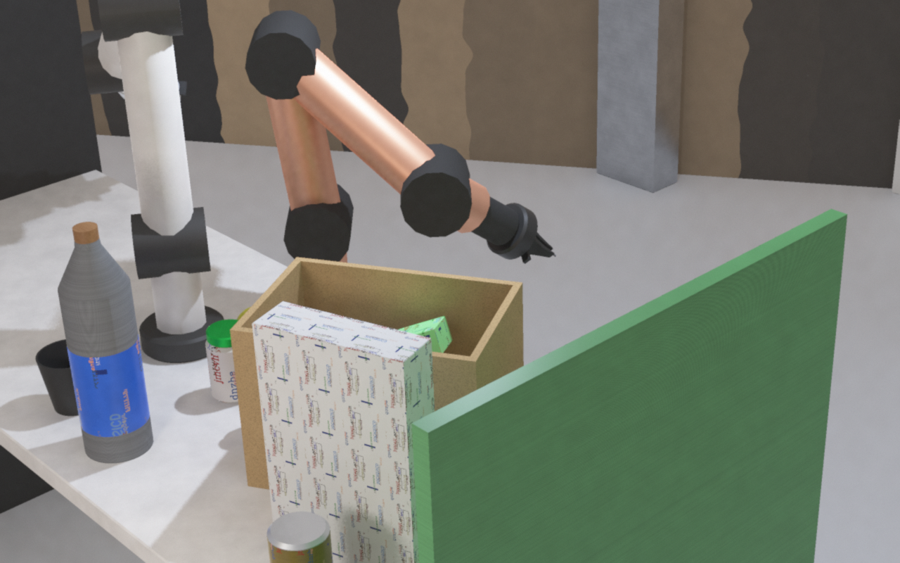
[request] In this photo, does the bottle at [104, 352] lie less than 1 meter from the point the shot was taken from?
(a) No
(b) Yes
[reply] a
[request] Figure out the depth difference between point [57, 498] and the closer box at [344, 426]
(a) 1.34 meters
(b) 0.88 meters
[reply] a
[request] Camera distance of point [57, 262]?
(a) 2.42 meters
(b) 5.04 meters
(c) 1.16 meters
[reply] a
